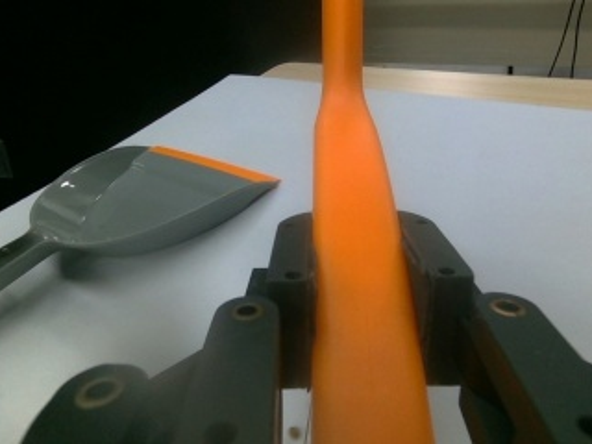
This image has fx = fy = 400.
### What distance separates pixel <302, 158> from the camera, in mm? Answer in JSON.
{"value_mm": 349}

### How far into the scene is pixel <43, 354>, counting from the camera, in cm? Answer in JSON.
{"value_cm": 24.9}

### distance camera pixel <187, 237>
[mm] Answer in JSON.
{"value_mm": 296}

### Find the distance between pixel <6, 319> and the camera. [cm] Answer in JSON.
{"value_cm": 28.3}

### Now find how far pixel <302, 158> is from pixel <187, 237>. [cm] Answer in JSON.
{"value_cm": 12.0}

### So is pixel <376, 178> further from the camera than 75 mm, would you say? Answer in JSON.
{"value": true}

